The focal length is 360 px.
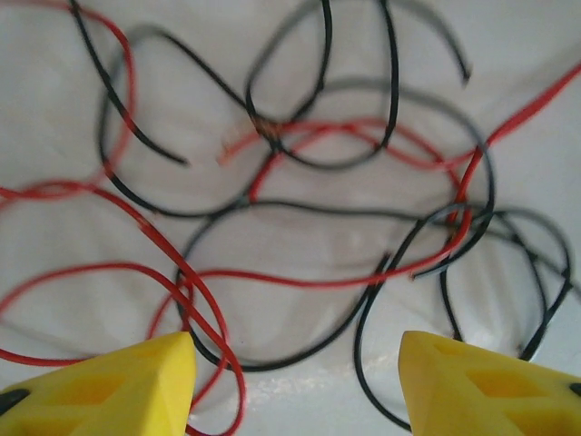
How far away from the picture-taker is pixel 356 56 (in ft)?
0.542

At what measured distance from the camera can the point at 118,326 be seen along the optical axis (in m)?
0.163

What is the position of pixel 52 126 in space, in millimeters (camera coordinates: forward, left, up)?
(159, 107, 41)

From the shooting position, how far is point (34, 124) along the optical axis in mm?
158

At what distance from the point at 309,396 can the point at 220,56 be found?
0.163 meters

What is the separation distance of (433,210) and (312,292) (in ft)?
0.226

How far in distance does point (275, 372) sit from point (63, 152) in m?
0.140

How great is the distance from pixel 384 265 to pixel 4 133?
0.182m

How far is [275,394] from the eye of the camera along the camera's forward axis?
16.7 centimetres

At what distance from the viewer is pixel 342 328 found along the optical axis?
0.167 m

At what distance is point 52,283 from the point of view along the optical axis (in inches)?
6.32

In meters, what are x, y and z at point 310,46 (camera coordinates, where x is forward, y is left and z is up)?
(0.164, -0.009, 0.079)

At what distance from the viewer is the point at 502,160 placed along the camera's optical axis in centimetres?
17.0

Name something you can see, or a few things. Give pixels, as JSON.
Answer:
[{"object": "cables", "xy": [300, 219]}]

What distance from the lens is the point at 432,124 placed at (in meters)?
0.168
